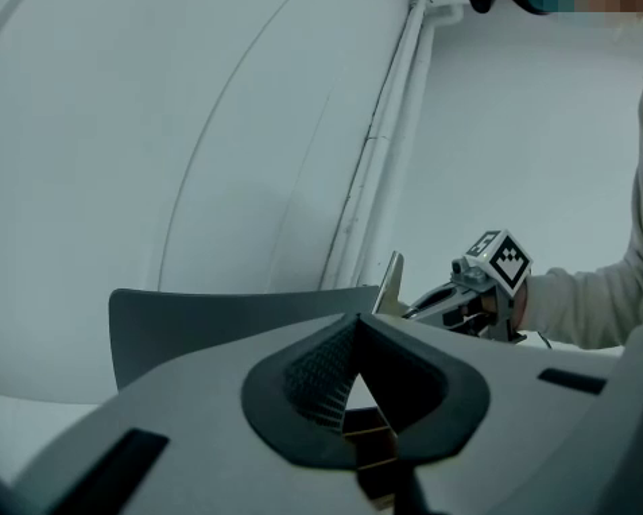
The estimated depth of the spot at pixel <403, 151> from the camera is 30.8 inches.
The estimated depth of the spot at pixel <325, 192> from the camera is 25.1 inches.
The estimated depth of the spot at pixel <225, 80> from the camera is 12.4 inches.
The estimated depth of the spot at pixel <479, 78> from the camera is 27.9 inches.
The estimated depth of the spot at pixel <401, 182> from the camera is 31.5 inches.
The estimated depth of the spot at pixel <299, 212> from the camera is 23.4 inches.
